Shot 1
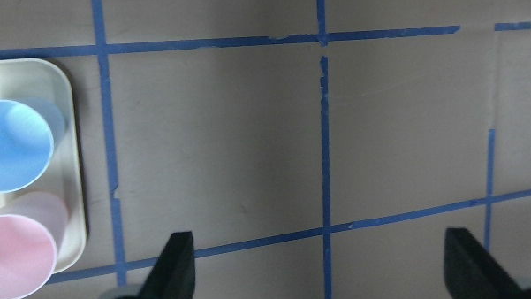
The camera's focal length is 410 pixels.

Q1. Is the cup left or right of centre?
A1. left

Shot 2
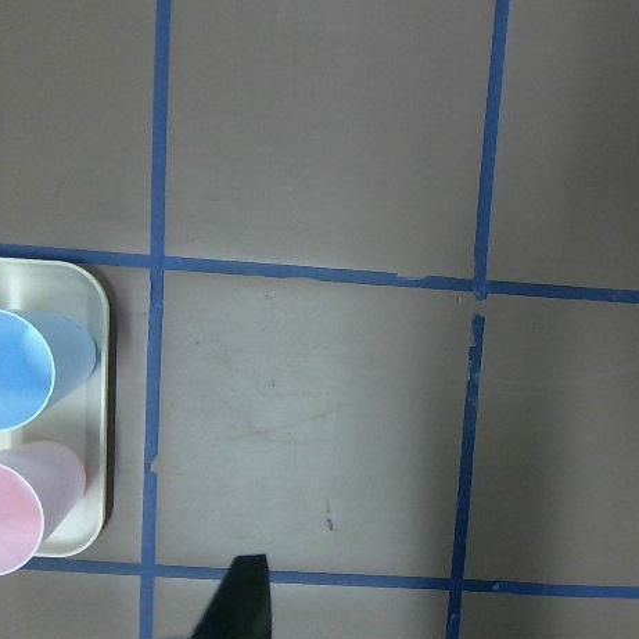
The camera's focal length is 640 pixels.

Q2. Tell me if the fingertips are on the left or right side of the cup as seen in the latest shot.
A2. right

